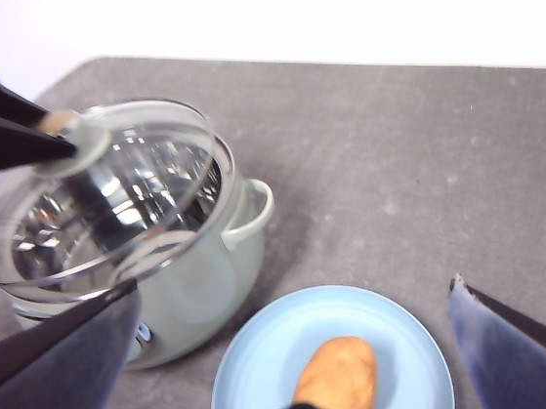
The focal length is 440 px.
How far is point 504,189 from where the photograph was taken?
1.663ft

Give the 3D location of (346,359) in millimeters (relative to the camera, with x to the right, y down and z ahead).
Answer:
(58, 123, 345)

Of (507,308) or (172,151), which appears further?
(172,151)

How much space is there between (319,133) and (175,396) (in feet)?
1.34

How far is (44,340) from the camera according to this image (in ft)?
0.30

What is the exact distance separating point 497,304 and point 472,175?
0.47m

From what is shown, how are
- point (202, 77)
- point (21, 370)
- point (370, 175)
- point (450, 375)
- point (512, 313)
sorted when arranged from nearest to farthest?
point (21, 370) → point (512, 313) → point (450, 375) → point (370, 175) → point (202, 77)

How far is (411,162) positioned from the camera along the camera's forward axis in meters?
0.57

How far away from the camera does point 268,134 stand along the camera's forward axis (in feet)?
2.24

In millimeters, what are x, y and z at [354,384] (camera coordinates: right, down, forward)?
(61, 136, 332)

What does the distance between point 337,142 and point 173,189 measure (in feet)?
0.83

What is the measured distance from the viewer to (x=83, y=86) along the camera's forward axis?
3.047 feet

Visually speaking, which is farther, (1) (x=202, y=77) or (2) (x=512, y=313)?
(1) (x=202, y=77)

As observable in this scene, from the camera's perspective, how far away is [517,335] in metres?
0.09

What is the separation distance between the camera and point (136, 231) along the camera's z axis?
0.52m

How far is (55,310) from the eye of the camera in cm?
35.4

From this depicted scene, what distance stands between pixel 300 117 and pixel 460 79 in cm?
25.8

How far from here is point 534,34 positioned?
0.63 metres

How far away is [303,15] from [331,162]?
12.07 inches

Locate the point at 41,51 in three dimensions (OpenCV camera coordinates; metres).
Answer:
(-0.533, -0.355, 1.051)

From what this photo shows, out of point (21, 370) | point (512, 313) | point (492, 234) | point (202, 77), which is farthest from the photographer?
point (202, 77)

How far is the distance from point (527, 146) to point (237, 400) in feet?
1.51

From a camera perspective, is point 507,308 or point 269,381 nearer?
point 507,308
